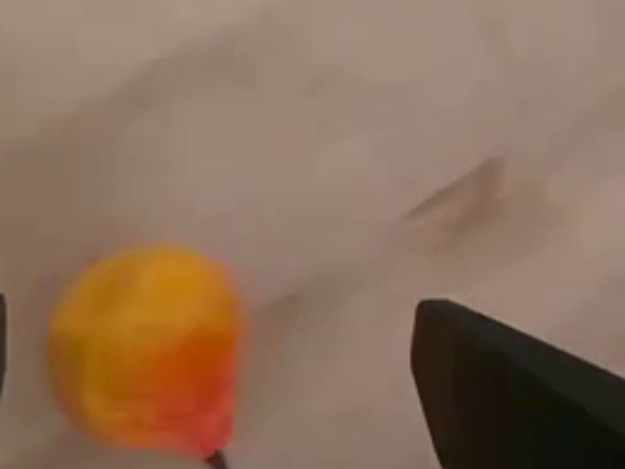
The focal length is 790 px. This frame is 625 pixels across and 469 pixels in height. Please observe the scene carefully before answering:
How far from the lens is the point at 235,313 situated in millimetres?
125

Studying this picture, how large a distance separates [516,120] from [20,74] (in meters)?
0.091

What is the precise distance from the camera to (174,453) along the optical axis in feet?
0.443

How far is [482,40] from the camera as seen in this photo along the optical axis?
0.506ft

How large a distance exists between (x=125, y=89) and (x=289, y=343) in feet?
0.172

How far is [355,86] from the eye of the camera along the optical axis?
14.5 centimetres

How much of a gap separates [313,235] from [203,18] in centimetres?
4.3

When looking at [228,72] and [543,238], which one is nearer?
[228,72]

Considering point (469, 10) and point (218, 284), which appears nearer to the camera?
point (218, 284)

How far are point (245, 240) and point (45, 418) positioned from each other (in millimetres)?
45

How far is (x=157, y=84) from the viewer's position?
132mm

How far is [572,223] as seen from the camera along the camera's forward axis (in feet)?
0.533

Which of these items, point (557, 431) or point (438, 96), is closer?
point (557, 431)

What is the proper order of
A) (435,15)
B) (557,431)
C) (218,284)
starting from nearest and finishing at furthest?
1. (557,431)
2. (218,284)
3. (435,15)

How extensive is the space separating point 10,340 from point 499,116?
0.097m

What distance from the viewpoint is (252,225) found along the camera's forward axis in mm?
139

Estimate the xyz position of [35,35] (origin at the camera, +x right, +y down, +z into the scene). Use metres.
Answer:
(-0.045, -0.033, 0.124)

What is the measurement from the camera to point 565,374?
0.087m

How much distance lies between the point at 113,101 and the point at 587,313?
0.098m

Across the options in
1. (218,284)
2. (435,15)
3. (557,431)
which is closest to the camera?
(557,431)

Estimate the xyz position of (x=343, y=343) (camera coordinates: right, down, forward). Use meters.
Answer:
(0.005, 0.019, 0.146)

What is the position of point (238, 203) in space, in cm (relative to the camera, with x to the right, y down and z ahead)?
(-1.3, -0.5, 13.8)

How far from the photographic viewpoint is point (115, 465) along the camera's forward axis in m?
0.131
